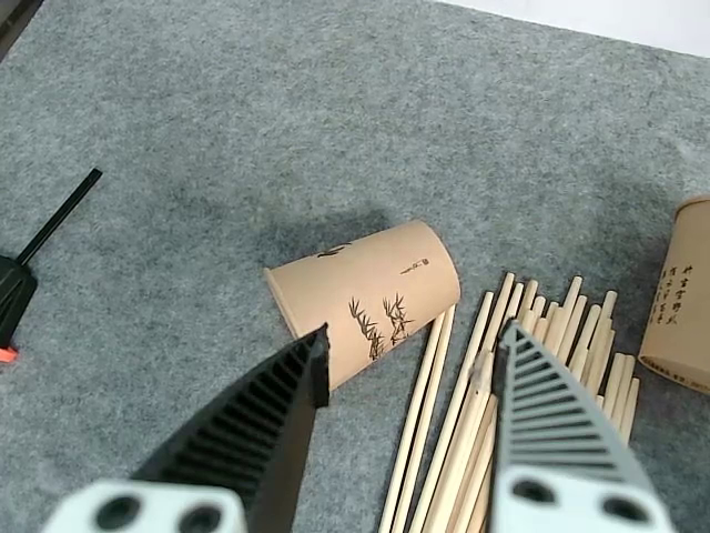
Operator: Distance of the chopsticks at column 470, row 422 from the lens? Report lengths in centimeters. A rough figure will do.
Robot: 27 cm
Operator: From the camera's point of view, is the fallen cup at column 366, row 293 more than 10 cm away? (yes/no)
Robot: yes
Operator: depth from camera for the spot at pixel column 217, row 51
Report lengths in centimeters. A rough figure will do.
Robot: 38 cm
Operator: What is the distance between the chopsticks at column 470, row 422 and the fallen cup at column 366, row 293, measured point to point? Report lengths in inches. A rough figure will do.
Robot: 4 in
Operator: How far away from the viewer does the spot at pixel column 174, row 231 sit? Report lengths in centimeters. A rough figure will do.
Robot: 33 cm
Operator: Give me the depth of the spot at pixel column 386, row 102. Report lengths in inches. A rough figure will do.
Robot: 14 in
